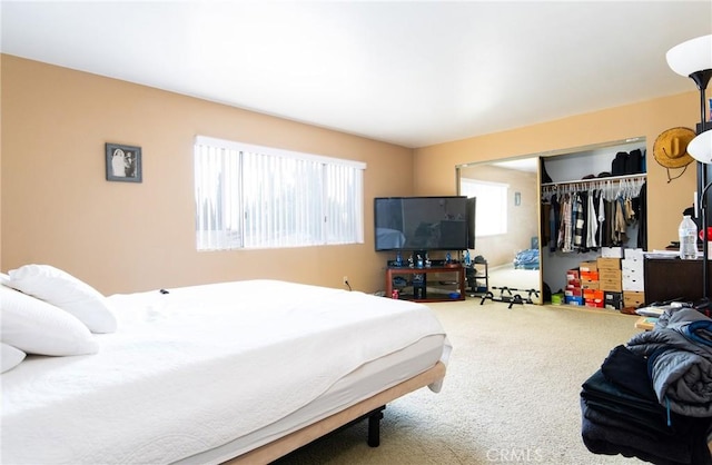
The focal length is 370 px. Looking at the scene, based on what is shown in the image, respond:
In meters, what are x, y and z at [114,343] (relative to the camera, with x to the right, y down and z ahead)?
(-0.90, 0.41, 1.38)

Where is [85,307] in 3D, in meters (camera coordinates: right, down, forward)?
(-1.08, 0.30, 1.48)

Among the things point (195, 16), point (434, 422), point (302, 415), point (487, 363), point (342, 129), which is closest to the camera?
point (302, 415)

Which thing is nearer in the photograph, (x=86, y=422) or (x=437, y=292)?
(x=86, y=422)

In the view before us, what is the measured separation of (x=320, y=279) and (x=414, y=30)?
10.9ft

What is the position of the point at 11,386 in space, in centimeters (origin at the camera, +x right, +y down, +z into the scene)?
(-93, 41, 100)

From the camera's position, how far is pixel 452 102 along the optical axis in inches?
165

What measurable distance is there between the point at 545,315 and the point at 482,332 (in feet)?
4.11

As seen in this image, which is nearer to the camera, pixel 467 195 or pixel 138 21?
pixel 138 21

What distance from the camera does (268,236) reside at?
4.52 meters

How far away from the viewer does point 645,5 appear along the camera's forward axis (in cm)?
236

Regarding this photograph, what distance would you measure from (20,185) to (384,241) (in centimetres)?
421

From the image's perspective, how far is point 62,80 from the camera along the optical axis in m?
3.09

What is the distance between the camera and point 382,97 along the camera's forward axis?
397 centimetres

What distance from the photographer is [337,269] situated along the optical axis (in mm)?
5281

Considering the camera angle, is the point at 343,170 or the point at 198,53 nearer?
the point at 198,53

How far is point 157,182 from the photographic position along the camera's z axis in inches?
142

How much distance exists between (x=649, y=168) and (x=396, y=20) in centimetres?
360

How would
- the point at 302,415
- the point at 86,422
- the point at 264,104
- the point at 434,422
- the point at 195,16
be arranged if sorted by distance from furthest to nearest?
1. the point at 264,104
2. the point at 195,16
3. the point at 434,422
4. the point at 302,415
5. the point at 86,422

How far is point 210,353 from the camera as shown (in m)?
1.28

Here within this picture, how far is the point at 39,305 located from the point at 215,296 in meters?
1.15

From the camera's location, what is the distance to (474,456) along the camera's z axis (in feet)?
5.65

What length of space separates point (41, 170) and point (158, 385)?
2862 mm
